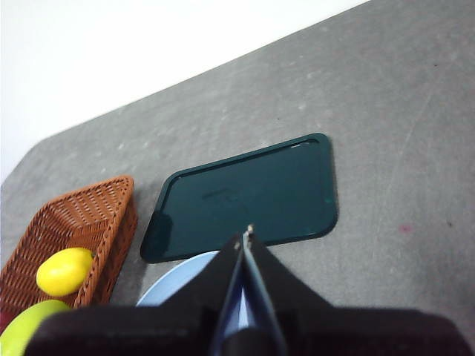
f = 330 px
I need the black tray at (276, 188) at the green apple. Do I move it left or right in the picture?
left
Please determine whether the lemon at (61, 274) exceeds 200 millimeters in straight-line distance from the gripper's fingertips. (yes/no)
yes
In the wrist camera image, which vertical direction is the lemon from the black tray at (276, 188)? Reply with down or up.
down
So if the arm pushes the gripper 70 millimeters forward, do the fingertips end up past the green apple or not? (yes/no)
no
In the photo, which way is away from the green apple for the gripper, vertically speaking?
up
